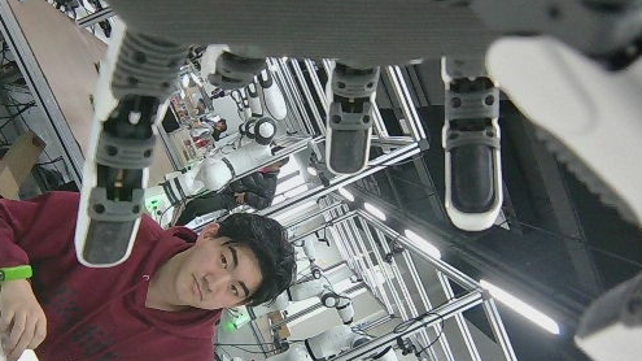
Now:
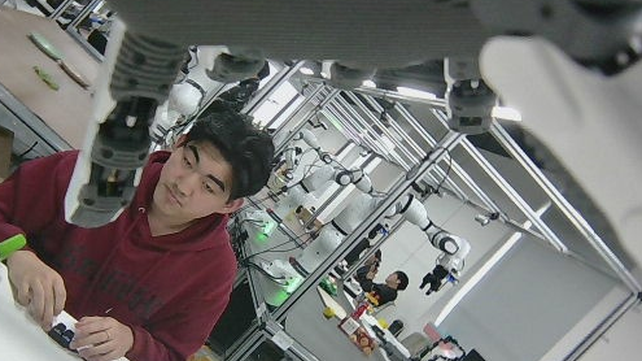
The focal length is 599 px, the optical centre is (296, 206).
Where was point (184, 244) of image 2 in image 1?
[171, 325]
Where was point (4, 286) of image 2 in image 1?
out of view
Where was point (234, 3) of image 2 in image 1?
on the gripper
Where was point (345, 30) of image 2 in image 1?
on the gripper
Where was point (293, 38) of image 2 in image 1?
on the gripper
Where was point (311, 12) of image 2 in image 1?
on the gripper
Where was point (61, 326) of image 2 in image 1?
out of view
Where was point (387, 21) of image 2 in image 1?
on the gripper
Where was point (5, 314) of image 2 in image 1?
out of view
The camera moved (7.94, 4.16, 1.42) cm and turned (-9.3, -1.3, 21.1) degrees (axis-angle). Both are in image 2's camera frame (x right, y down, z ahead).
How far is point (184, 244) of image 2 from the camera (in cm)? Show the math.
Match in image 1: (171, 325)
Lens distortion: small
Corrected for the turn = (171, 325) rotated by (9.3, 1.3, -21.1) degrees = (220, 261)
Disparity in x = 220 - 184 = 36 px
Pixels from centre = 220 - 296 = -76 px
Depth = (focal length * move right - pixels from centre * move ahead) / disparity = (599 * 7.94 - (-76) * 1.42) / 36 = (4756.06 - (-107.92)) / 36 = 4863.98 / 36 = 135.1 cm
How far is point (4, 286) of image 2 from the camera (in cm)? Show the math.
Match in image 1: out of view, so can't triangulate
Estimated depth ≈ 109.7 cm
